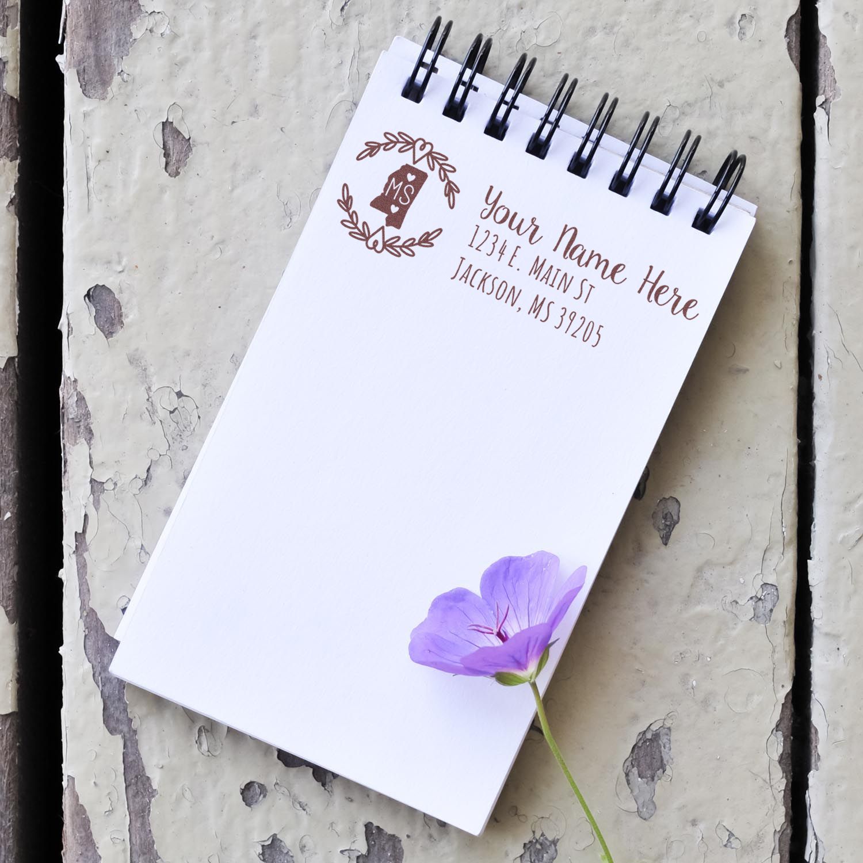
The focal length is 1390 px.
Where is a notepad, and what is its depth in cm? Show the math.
Position in the image: (426, 431)
Opposite edges: (274, 745), (583, 123)
Size in pixels = sqrt((583 - 274)^2 + (745 - 123)^2) = 695 px
Real size: about 13.3 cm
Depth = focal length * real size / size in pixels = 1390 * 13.3 / 695 = 26.6 cm
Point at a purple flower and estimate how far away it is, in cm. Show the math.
Position in the image: (498, 621)
Opposite edges: (420, 664), (586, 572)
Size in pixels = sqrt((586 - 420)^2 + (664 - 572)^2) = 190 px
Real size: about 3.5 cm
Depth = focal length * real size / size in pixels = 1390 * 3.5 / 190 = 25.6 cm
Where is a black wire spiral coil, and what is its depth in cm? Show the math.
Position in the image: (554, 119)
Opposite edges: (419, 57), (730, 199)
Size in pixels = sqrt((730 - 419)^2 + (199 - 57)^2) = 342 px
Real size: about 6.5 cm
Depth = focal length * real size / size in pixels = 1390 * 6.5 / 342 = 26.4 cm
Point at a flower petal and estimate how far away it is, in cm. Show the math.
Position in the image: (511, 652)
Opposite edges: (466, 668), (550, 637)
Size in pixels = sqrt((550 - 466)^2 + (668 - 637)^2) = 90 px
Real size: about 1.6 cm
Depth = focal length * real size / size in pixels = 1390 * 1.6 / 90 = 24.7 cm
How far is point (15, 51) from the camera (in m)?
0.279
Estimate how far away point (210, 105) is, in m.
0.273
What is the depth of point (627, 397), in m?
0.266
